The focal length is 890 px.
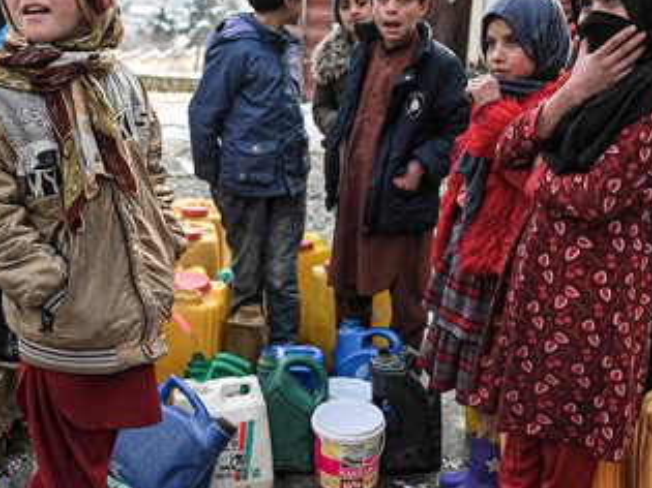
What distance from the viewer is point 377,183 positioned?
3.87m

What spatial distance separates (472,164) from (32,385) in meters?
1.55

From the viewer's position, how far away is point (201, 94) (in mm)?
3991

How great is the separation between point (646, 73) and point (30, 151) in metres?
1.56

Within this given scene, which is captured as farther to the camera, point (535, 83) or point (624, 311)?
point (535, 83)

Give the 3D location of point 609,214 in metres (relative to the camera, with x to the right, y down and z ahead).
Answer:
(0.74, -0.08, 2.33)

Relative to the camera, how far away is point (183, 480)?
10.0 feet

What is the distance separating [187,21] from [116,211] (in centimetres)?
5998

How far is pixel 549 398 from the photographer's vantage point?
8.19 ft

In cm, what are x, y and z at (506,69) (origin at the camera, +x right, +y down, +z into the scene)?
(60, -58, 297)

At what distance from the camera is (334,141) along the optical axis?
4.08m

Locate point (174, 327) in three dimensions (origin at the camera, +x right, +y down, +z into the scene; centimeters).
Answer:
(-63, 35, 369)

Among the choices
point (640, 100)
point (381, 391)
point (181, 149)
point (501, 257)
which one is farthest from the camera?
point (181, 149)

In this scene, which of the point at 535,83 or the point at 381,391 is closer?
the point at 535,83

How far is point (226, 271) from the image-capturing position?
4.35m

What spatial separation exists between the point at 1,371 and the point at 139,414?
1.36m

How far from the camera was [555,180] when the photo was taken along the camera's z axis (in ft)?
7.89

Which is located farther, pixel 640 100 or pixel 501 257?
pixel 501 257

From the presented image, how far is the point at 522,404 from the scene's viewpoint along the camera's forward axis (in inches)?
99.8

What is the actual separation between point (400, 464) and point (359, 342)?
0.60 meters

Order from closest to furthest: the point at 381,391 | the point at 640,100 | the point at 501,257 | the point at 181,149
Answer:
the point at 640,100, the point at 501,257, the point at 381,391, the point at 181,149

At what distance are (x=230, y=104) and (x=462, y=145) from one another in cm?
137

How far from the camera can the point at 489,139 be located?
2.78 meters
